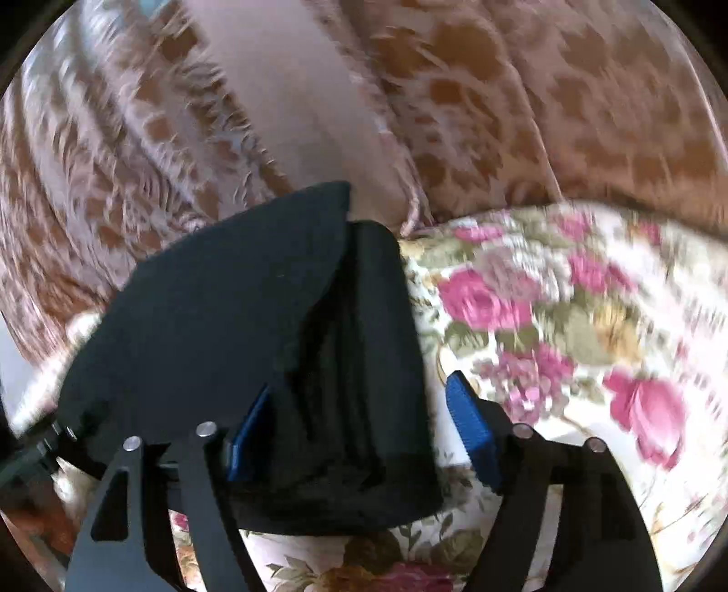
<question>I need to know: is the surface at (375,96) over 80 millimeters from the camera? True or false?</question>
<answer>true</answer>
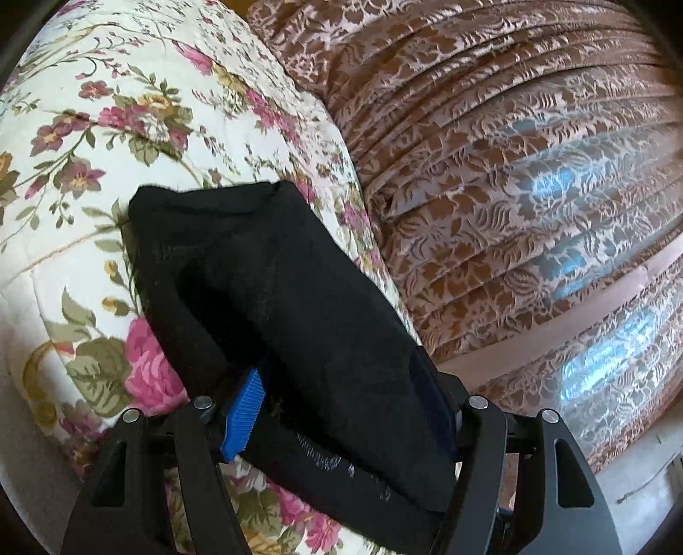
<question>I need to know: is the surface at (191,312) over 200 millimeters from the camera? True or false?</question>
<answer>false</answer>
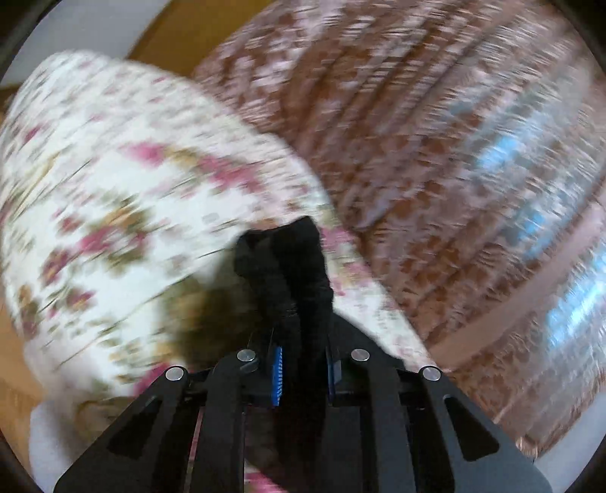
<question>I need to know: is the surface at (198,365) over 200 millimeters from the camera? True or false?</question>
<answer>false</answer>
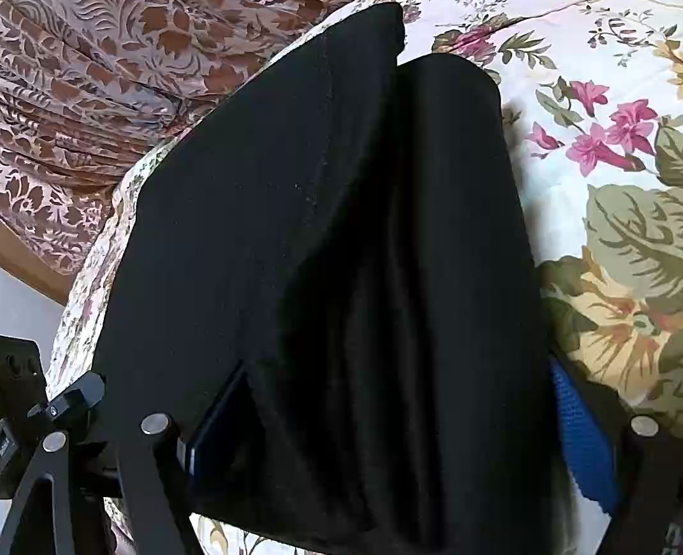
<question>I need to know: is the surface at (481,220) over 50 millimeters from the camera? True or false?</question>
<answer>true</answer>
